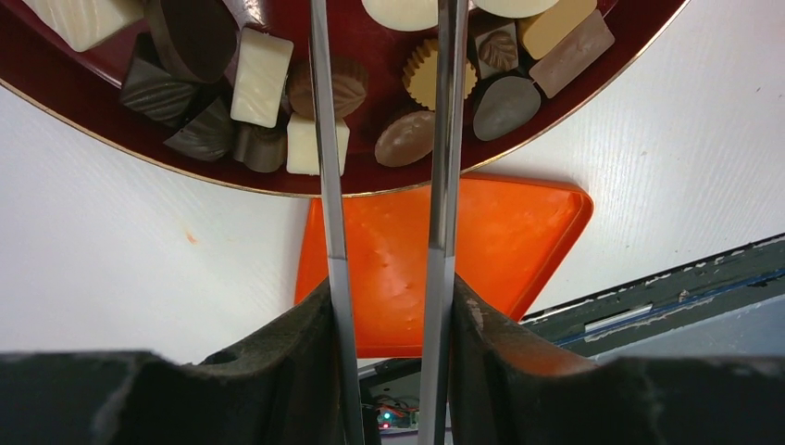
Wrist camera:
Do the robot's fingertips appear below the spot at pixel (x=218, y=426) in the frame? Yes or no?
no

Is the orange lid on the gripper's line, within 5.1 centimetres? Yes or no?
no

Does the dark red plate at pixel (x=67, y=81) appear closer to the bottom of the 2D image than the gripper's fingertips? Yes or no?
no

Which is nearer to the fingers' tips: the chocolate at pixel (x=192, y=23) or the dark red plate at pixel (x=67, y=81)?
the chocolate

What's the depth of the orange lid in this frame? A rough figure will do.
26 centimetres

